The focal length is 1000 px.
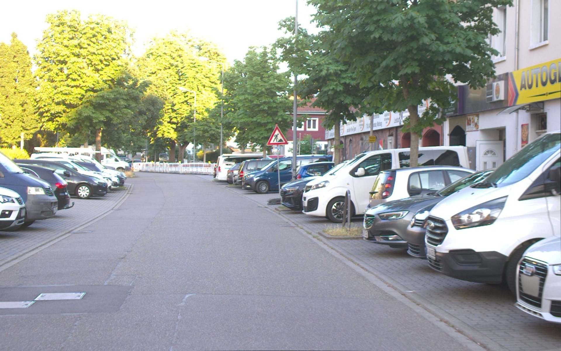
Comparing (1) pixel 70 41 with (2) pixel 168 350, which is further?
(1) pixel 70 41

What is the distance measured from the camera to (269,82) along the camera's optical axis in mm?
59702

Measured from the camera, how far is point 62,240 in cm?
2098

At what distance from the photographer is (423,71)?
19.9 meters

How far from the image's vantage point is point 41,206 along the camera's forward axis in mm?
22147

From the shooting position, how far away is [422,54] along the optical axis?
19733mm

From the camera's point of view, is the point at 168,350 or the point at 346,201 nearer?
the point at 168,350

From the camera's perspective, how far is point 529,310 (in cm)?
936

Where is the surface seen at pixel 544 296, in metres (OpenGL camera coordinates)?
(2.34, -1.09, -8.83)

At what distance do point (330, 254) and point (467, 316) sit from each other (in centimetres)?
785

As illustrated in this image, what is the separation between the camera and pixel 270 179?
160 ft

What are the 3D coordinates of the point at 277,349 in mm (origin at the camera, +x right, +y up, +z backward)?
(-13, -1513, -8614)

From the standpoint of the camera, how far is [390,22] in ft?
66.0

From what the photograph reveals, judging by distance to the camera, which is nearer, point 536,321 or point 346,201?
point 536,321

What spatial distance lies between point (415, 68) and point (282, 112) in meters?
38.2

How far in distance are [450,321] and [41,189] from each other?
13.9m

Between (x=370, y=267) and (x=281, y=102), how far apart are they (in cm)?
4297

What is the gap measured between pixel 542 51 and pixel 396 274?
598 inches

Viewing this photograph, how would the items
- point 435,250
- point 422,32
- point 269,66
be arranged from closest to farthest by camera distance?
point 435,250
point 422,32
point 269,66

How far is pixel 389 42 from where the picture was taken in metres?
20.3

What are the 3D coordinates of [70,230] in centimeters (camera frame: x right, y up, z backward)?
(-505, -140, -2434)

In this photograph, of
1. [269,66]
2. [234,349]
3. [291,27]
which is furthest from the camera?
[269,66]

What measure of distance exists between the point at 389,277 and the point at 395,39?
7.10 meters
